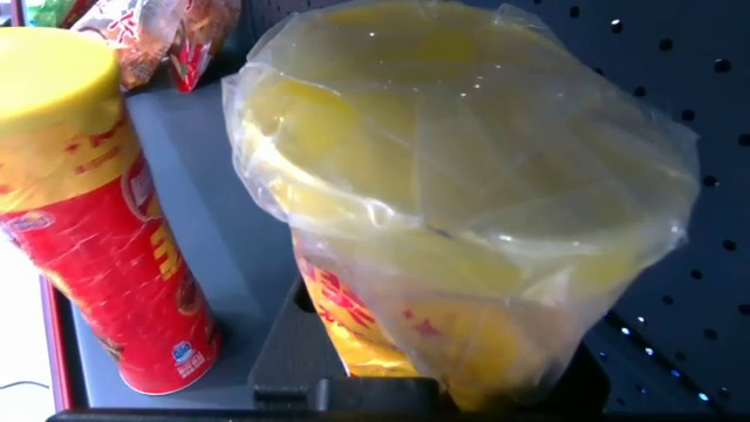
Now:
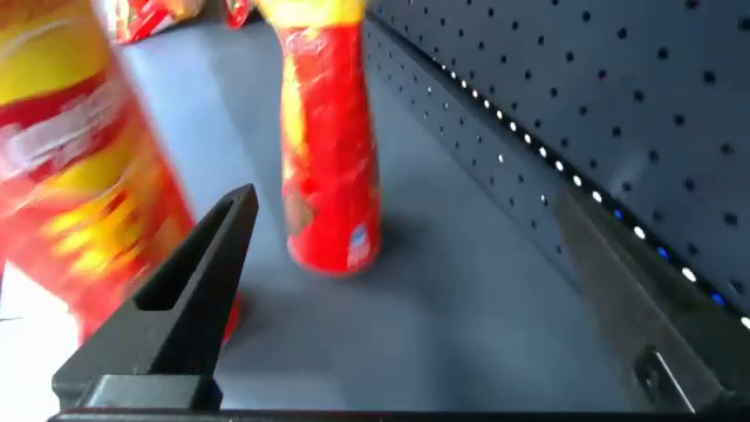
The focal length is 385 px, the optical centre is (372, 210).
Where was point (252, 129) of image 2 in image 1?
[213, 190]
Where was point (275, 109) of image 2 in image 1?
[233, 169]
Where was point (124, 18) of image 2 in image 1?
hidden
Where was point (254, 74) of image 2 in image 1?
[209, 136]
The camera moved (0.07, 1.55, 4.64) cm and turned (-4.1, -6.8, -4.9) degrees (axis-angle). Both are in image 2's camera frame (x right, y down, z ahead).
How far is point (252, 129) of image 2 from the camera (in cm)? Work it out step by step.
Same point in image 1: (213, 190)
Lens distortion: small
With the camera's turn undone = (213, 190) rotated by (4.1, 6.8, 4.9) degrees = (267, 152)
Disparity in y = 152 - 129 = 23 px
Pixels from centre = 152 - 210 = -58 px
Depth = (focal length × move down - pixels from centre × move ahead) / disparity = (385 × 1.55 - (-58) × 4.64) / 23 = (596.75 - (-269.12)) / 23 = 865.87 / 23 = 37.6 cm
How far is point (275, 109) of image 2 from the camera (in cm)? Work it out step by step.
Same point in image 1: (233, 169)
Lens distortion: small
With the camera's turn undone = (233, 169) rotated by (4.1, 6.8, 4.9) degrees = (287, 133)
Disparity in y = 133 - 109 = 24 px
Pixels from centre = 133 - 210 = -77 px
Depth = (focal length × move down - pixels from centre × move ahead) / disparity = (385 × 1.55 - (-77) × 4.64) / 24 = (596.75 - (-357.28)) / 24 = 954.03 / 24 = 39.8 cm
